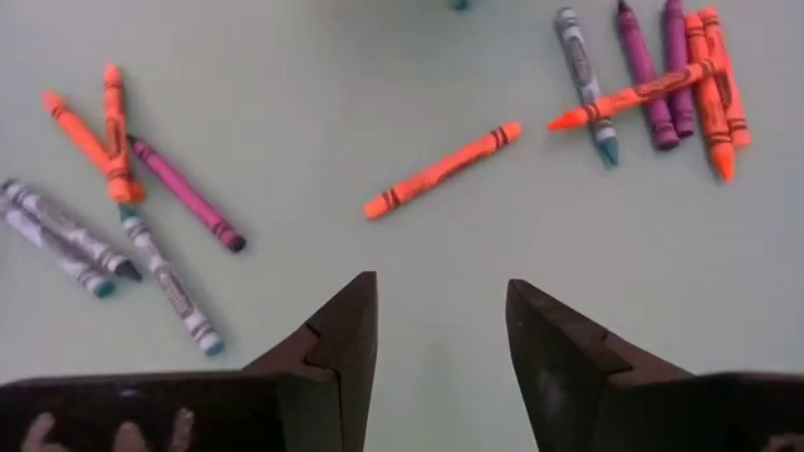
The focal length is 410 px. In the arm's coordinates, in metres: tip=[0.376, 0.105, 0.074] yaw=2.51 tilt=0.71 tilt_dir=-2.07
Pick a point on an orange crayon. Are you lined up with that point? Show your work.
Orange crayon: at (442, 168)
Going straight down, the gripper lands at: (448, 328)
Offset right in the image ≈ -0.001 m
Offset up in the image ≈ 0.074 m
Image right, in the arm's axes = (cos(yaw), sin(yaw)) = (cos(2.51), sin(2.51)) = (-0.807, 0.590)
Image up, in the arm's axes = (-sin(yaw), cos(yaw)) = (-0.590, -0.807)
Move = offset right × image right + offset up × image up = -0.001 × (-0.807, 0.590) + 0.074 × (-0.590, -0.807) = (-0.043, -0.060) m
New position = tip + move = (0.376, 0.105) + (-0.043, -0.060) = (0.333, 0.045) m
Distance to move = √((-0.043)² + (-0.060)²) = 0.074 m
Lined up (within 0.02 m)? 0.074 ≥ 0.02, so no
